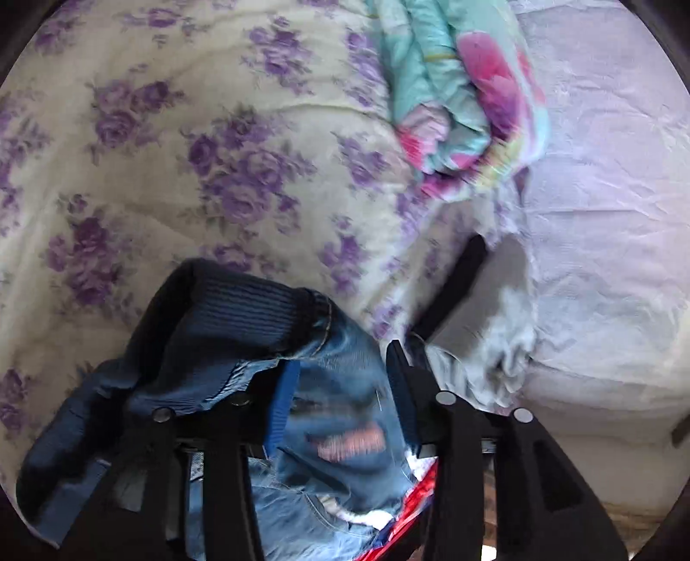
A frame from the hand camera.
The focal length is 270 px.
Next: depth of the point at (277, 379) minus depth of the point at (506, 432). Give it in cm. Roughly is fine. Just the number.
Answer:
3
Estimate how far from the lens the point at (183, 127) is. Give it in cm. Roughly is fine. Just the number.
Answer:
9
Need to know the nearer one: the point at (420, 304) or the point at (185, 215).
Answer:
point at (185, 215)
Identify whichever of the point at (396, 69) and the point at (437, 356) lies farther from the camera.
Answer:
point at (437, 356)
